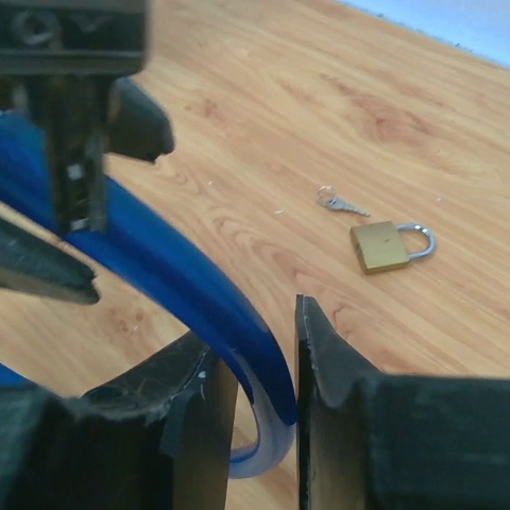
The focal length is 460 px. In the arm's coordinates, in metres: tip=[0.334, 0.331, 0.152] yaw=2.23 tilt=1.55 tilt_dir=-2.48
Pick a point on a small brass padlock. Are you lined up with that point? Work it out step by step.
Small brass padlock: at (380, 243)
Where the gripper would land, going straight down: (276, 434)
Error right in the picture ≈ 0.073 m
Error up in the picture ≈ 0.125 m
Picture right, in the arm's axes = (cos(yaw), sin(yaw)) = (cos(2.23), sin(2.23)) = (-0.612, 0.790)
Picture up, in the arm's axes = (-sin(yaw), cos(yaw)) = (-0.790, -0.612)
Move = error right * picture right + error up * picture up = 0.073 * (-0.612, 0.790) + 0.125 * (-0.790, -0.612) = (-0.143, -0.019) m
New position = tip + move = (0.334, 0.331) + (-0.143, -0.019) = (0.191, 0.312) m
Length of the move = sqrt((-0.143)^2 + (-0.019)^2) = 0.144 m
Lined up (within 0.02 m)? 0.144 >= 0.02, so no
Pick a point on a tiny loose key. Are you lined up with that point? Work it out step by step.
Tiny loose key: at (338, 202)
Where the gripper would land, going straight down: (276, 434)
Error right in the picture ≈ 0.047 m
Error up in the picture ≈ 0.172 m
Picture right, in the arm's axes = (cos(yaw), sin(yaw)) = (cos(2.23), sin(2.23)) = (-0.612, 0.790)
Picture up, in the arm's axes = (-sin(yaw), cos(yaw)) = (-0.790, -0.612)
Move = error right * picture right + error up * picture up = 0.047 * (-0.612, 0.790) + 0.172 * (-0.790, -0.612) = (-0.165, -0.068) m
New position = tip + move = (0.334, 0.331) + (-0.165, -0.068) = (0.169, 0.263) m
Length of the move = sqrt((-0.165)^2 + (-0.068)^2) = 0.178 m
Lined up (within 0.02 m)? 0.178 >= 0.02, so no
